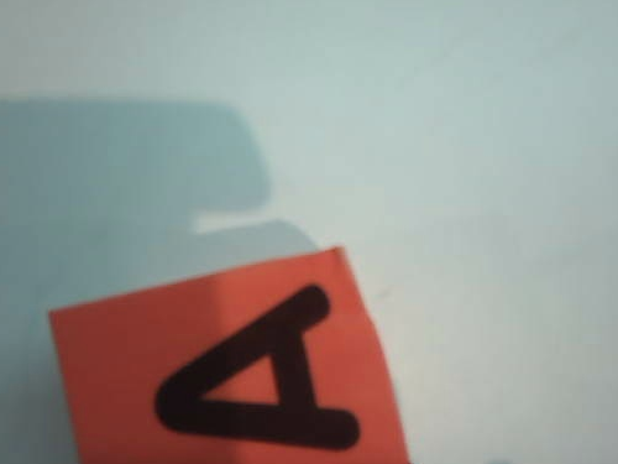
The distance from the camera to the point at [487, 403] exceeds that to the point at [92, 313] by 48 mm.
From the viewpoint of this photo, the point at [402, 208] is 140 mm away.
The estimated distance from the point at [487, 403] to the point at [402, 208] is 52 mm.
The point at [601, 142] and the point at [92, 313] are 125 mm apart.
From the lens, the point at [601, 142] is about 142 mm away.
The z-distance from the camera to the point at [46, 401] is 136 mm.
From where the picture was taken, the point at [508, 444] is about 135 mm away.
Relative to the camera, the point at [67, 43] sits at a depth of 144 mm.
